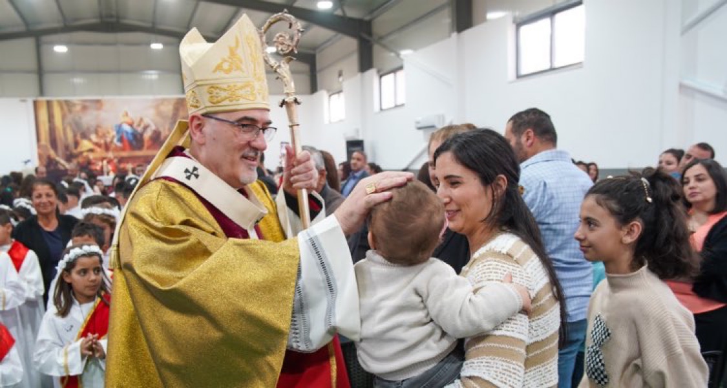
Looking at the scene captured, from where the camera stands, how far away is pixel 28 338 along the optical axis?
3879 millimetres

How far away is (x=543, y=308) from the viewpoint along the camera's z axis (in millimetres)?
1377

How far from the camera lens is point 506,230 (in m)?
1.48

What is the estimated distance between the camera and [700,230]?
3162 mm

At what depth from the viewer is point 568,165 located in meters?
3.20

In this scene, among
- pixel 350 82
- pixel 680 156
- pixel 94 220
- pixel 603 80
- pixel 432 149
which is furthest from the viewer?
pixel 350 82

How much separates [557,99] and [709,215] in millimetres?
5118

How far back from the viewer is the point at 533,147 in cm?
334

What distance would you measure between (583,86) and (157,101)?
46.4 feet

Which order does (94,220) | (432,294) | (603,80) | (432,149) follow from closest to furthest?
1. (432,294)
2. (432,149)
3. (94,220)
4. (603,80)

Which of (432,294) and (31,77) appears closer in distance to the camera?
(432,294)

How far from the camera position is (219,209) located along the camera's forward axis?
5.28ft

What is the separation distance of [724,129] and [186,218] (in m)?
6.43

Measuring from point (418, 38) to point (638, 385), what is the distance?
11.3m

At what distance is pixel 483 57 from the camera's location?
9.82 meters

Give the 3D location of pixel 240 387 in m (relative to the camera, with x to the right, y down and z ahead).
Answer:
(-0.31, 0.48, 1.31)

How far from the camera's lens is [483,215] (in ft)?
4.93

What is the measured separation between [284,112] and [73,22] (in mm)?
7338

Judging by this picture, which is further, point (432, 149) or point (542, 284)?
point (432, 149)

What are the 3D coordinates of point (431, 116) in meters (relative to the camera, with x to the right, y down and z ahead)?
(1.48, -1.67, 11.34)

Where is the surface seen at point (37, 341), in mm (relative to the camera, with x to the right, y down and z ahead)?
(-1677, 759, 2697)

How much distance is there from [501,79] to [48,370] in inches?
330

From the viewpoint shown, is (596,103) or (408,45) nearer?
(596,103)
